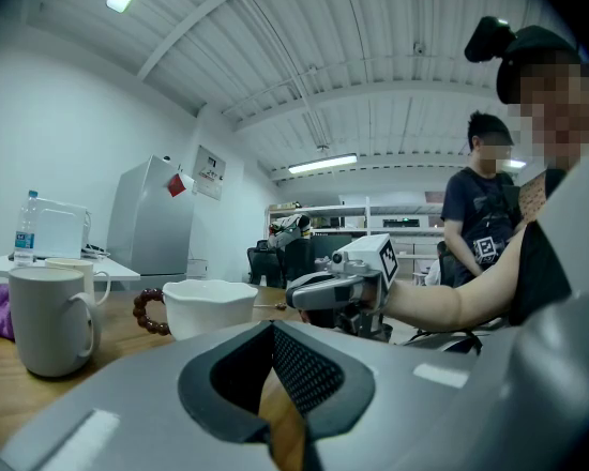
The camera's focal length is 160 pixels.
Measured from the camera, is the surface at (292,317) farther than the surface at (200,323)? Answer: Yep
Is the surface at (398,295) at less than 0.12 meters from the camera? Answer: Nope
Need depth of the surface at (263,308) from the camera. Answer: 0.507 meters
